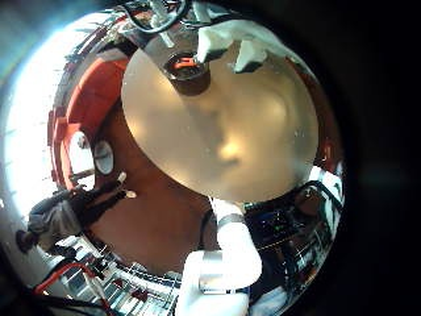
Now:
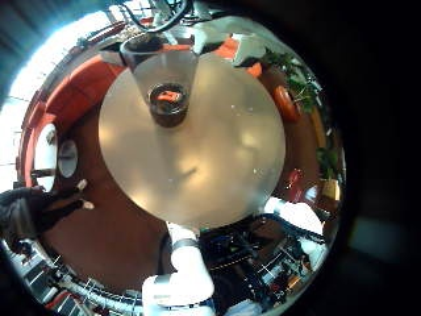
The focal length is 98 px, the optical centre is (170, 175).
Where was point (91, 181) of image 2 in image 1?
[130, 172]
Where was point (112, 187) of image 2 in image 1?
[151, 175]
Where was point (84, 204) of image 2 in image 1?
[127, 194]
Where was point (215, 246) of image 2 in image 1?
[260, 225]
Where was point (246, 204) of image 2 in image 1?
[293, 172]
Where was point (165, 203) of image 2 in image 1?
[207, 177]
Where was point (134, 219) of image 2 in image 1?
[176, 202]
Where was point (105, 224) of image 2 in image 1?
[149, 210]
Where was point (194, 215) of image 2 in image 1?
[238, 187]
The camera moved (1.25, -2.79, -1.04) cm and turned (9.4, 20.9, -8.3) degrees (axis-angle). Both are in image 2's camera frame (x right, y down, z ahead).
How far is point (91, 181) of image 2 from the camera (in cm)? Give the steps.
Match in image 1: (130, 172)
Lens distortion: too large to triangulate
Estimated depth ≈ 108.5 cm
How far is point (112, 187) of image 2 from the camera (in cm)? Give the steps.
Match in image 1: (151, 175)
Lens distortion: too large to triangulate
Estimated depth ≈ 108.7 cm
